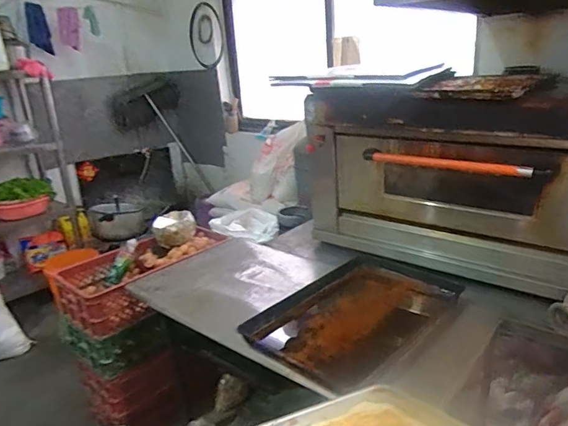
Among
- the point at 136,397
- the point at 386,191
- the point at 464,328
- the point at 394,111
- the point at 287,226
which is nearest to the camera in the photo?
the point at 464,328

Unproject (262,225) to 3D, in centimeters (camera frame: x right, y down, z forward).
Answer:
(-10.1, 6.0, 218.0)

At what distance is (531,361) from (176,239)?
5.003 ft

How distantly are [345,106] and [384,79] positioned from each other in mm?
208

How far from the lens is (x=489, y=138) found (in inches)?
52.12

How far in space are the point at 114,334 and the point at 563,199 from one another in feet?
5.29

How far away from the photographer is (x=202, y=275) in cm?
159.4

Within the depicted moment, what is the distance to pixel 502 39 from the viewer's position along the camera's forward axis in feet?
6.42

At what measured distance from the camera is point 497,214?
55.30 inches

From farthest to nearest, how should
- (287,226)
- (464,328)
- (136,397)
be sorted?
(287,226), (136,397), (464,328)

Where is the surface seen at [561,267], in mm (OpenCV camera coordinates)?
(869, 172, 1299)

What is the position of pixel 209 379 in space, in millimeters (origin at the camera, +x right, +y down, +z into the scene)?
(-319, 724, 1934)

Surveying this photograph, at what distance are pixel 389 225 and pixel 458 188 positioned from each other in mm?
359

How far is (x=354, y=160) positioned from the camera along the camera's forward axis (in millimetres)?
1698

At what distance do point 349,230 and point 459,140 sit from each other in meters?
0.62

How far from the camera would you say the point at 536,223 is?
132.1 centimetres

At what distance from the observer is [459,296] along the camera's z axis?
1296 millimetres

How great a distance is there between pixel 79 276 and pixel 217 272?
56.9cm

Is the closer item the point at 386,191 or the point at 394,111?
the point at 394,111

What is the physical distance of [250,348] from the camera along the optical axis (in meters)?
1.15

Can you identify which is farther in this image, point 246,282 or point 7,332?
point 7,332

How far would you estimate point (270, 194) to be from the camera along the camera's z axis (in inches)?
113.65

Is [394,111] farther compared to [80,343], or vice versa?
[80,343]
